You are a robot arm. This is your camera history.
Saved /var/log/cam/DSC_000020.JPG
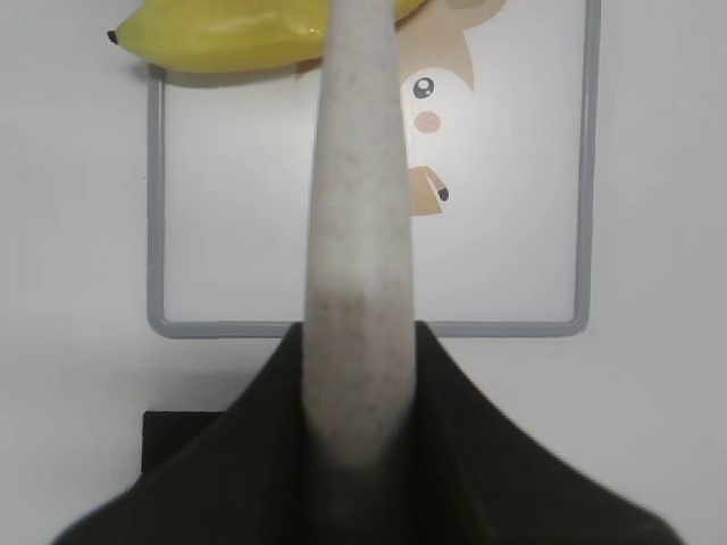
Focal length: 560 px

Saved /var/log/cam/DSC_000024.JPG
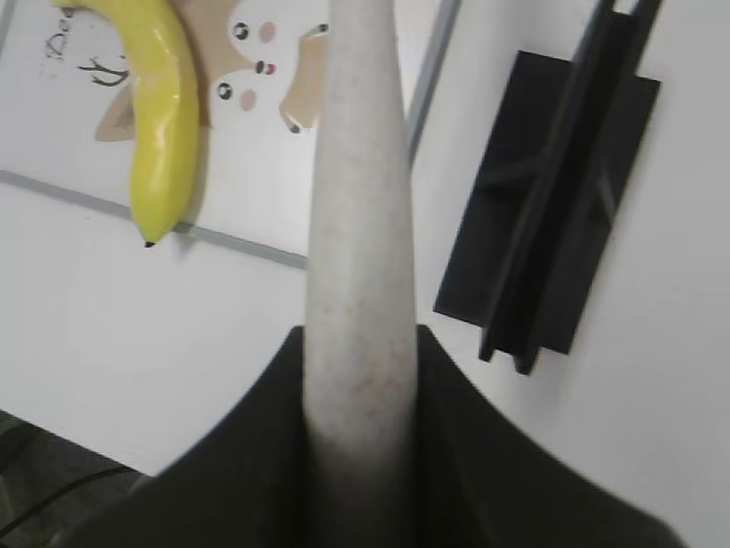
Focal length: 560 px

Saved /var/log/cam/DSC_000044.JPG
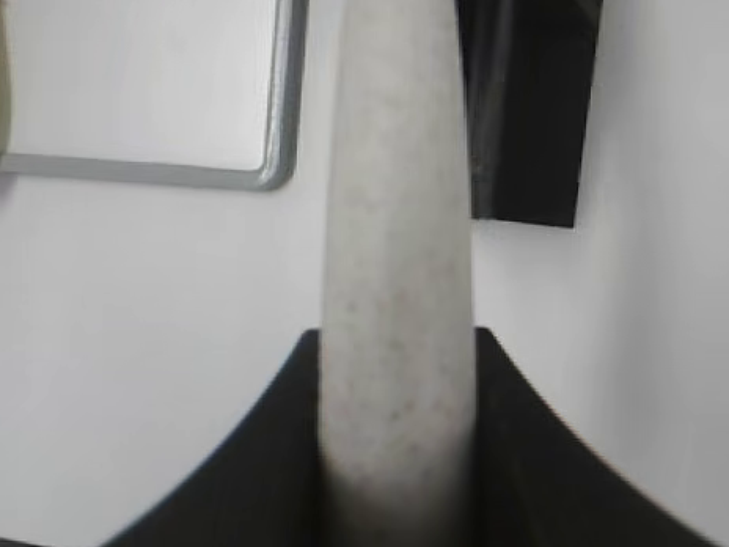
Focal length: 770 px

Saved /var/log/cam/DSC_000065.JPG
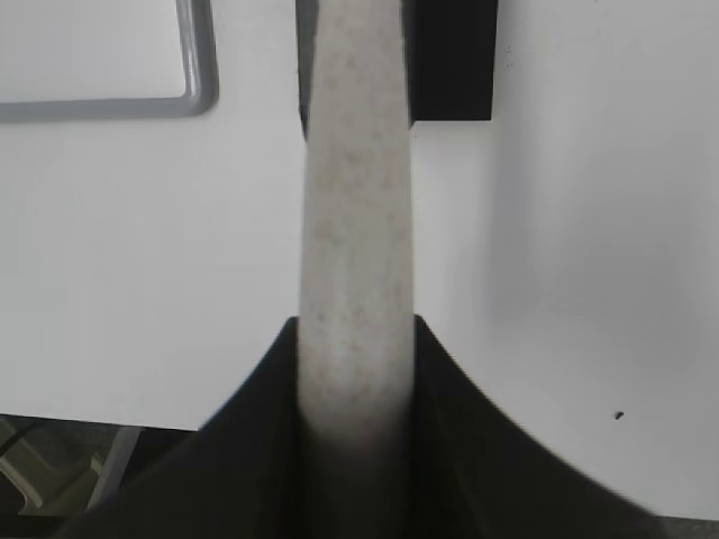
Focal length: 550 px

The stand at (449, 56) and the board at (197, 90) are 103 mm apart.
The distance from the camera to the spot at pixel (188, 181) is 246 mm.
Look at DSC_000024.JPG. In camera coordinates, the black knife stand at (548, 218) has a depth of 195 mm.
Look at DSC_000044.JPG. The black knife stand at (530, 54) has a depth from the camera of 284 mm.
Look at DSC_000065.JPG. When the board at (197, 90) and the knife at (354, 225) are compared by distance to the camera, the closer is the knife.
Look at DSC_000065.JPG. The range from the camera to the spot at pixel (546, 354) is 250 mm.
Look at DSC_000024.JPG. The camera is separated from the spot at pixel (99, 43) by 369 mm.
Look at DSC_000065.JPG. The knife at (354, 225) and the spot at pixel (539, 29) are 163 mm apart.
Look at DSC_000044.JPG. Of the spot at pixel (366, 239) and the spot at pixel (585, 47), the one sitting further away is the spot at pixel (585, 47).
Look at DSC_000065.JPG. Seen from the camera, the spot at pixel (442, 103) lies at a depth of 219 mm.
